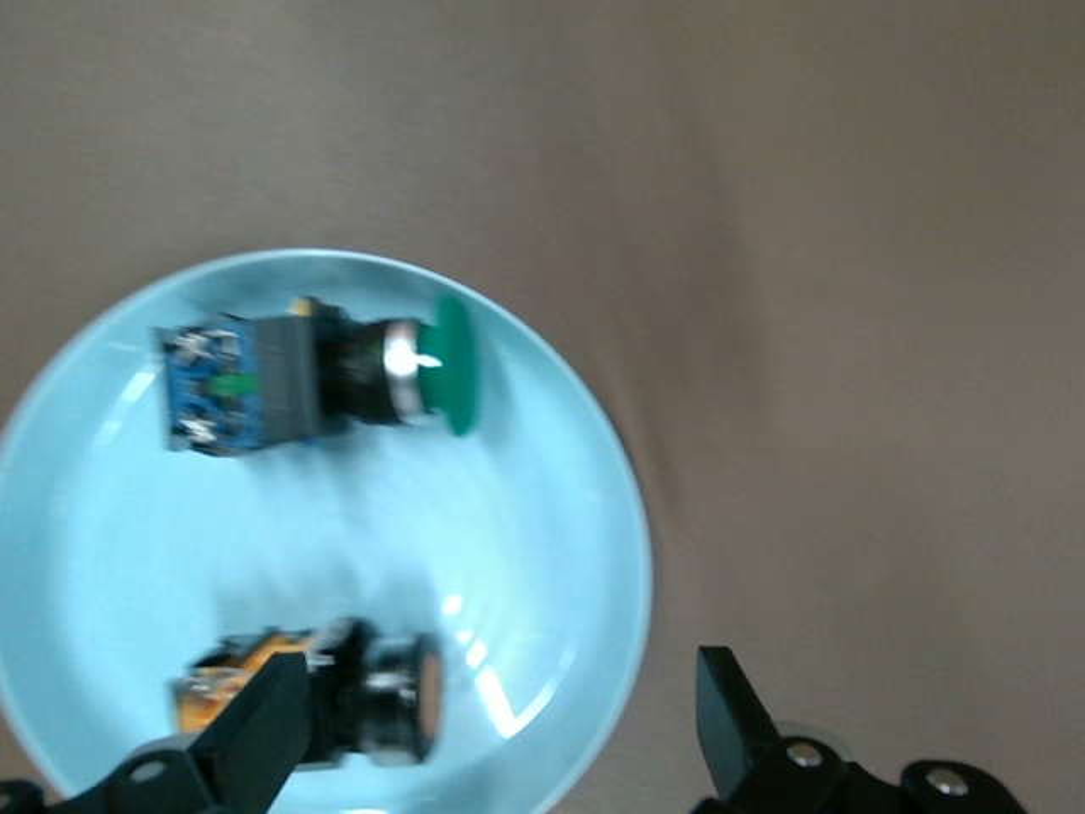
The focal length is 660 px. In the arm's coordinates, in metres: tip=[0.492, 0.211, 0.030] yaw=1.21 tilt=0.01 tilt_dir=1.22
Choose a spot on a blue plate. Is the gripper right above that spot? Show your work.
Blue plate: at (499, 541)
Going straight down, the gripper lands at: (513, 606)
Offset right in the picture: about -0.004 m
Offset up in the picture: about 0.021 m
Picture right, in the arm's axes = (cos(yaw), sin(yaw)) = (cos(1.21), sin(1.21)) = (0.353, 0.936)
Picture up, in the arm's axes = (-sin(yaw), cos(yaw)) = (-0.936, 0.353)
Move = offset right * picture right + offset up * picture up = -0.004 * (0.353, 0.936) + 0.021 * (-0.936, 0.353) = (-0.021, 0.004) m
Target = tip + move = (0.492, 0.211) + (-0.021, 0.004) = (0.471, 0.215) m
Length of the move = sqrt((-0.021)^2 + 0.004^2) = 0.021 m
Lined up (within 0.02 m)? 0.021 >= 0.02, so no
